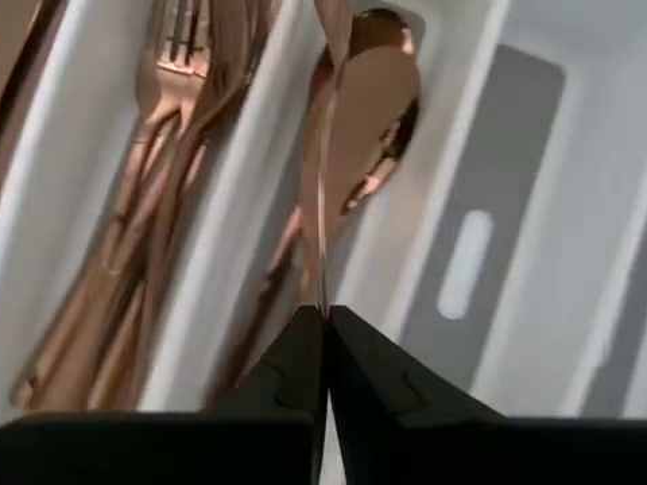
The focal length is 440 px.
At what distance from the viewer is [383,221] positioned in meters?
0.17

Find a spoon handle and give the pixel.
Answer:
(325, 243)

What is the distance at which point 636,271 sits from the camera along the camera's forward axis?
0.18 metres

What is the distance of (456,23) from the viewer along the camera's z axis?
0.18 metres

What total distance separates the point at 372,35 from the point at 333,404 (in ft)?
0.40

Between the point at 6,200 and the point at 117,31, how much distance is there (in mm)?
65

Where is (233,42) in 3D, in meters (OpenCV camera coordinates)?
(-0.031, -0.068, 0.145)

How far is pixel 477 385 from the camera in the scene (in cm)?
17.2

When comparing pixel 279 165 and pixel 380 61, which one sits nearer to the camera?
pixel 380 61

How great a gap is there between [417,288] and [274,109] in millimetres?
86

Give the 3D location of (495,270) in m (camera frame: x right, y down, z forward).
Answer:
(0.066, 0.011, 0.175)

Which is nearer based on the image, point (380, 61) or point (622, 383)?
point (380, 61)

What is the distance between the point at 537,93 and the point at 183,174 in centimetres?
14.2

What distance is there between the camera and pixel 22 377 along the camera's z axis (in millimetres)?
141

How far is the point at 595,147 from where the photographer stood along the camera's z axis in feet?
0.54

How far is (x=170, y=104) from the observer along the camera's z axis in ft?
0.49

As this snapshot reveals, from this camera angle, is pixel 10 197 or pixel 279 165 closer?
pixel 10 197

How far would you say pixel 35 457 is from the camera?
33 mm
